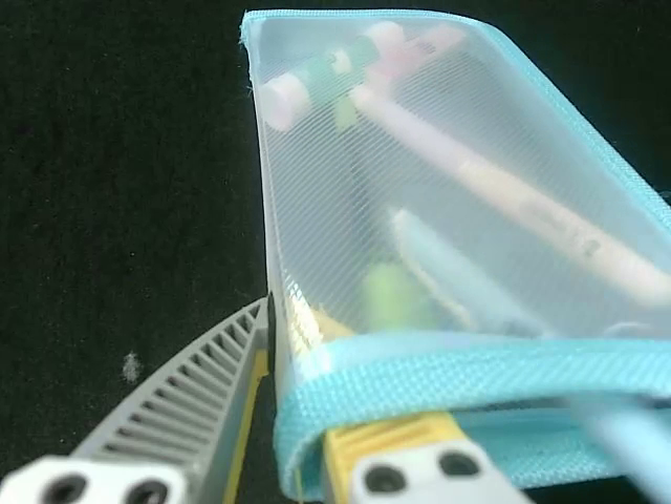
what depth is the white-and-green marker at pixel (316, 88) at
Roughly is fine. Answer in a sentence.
The depth of the white-and-green marker at pixel (316, 88) is 0.22 meters.
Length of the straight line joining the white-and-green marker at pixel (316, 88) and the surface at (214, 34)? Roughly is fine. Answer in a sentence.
The distance separating the white-and-green marker at pixel (316, 88) and the surface at (214, 34) is roughly 0.07 meters.
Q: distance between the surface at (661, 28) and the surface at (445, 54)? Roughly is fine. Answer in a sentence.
The vector from the surface at (661, 28) to the surface at (445, 54) has a length of 0.13 meters.
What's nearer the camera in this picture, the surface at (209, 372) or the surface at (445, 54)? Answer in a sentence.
From the camera's viewpoint, the closer of the surface at (209, 372) and the surface at (445, 54) is the surface at (209, 372).
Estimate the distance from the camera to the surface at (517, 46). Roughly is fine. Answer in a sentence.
In camera coordinates, the surface at (517, 46) has a depth of 0.25 meters.
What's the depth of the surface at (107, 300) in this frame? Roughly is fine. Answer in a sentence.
The surface at (107, 300) sits 0.22 meters from the camera.
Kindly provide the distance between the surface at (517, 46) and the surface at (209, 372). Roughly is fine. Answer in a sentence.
In the real scene, the surface at (517, 46) and the surface at (209, 372) are separated by 0.24 meters, point to point.
